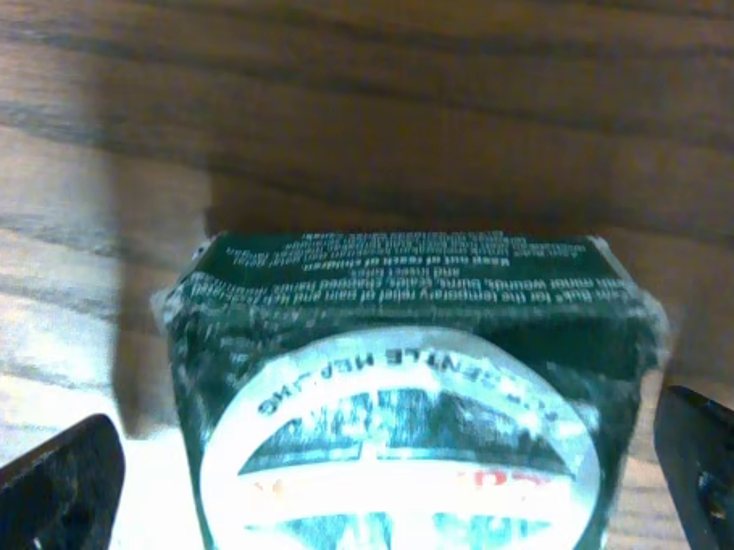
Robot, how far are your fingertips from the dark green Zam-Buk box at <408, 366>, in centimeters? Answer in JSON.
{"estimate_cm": 3.9}
